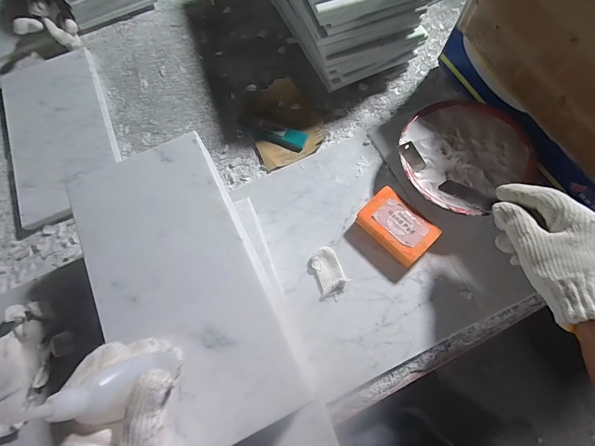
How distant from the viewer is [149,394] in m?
0.21

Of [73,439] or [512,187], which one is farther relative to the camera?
[512,187]

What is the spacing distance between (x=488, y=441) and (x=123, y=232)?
1230mm

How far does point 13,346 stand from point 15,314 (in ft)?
0.13

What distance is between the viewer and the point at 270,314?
298 millimetres

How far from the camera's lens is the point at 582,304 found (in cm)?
27.0

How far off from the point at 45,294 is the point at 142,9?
0.55 m

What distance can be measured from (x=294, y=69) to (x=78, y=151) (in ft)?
1.22

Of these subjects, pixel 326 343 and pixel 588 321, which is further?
pixel 326 343

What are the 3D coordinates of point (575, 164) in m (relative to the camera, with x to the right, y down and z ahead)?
(0.336, -0.071, 0.393)

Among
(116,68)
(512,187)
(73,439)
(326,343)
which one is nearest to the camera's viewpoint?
(73,439)

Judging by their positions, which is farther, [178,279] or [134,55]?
[134,55]

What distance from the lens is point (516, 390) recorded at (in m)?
0.98

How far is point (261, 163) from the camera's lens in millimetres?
499

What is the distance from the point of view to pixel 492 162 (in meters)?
0.42

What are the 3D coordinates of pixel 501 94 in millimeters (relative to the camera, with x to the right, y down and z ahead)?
(278, -175, 443)

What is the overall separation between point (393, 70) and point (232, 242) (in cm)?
42.7

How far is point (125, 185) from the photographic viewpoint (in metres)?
0.35

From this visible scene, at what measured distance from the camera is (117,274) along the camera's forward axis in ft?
1.05

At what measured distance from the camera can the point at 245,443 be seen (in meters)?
0.32

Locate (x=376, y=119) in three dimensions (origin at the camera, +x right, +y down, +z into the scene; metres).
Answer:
(0.126, -0.164, 0.517)

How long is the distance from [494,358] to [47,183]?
4.010ft

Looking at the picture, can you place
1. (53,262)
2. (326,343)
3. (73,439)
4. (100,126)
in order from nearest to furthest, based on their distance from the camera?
(73,439) → (326,343) → (53,262) → (100,126)
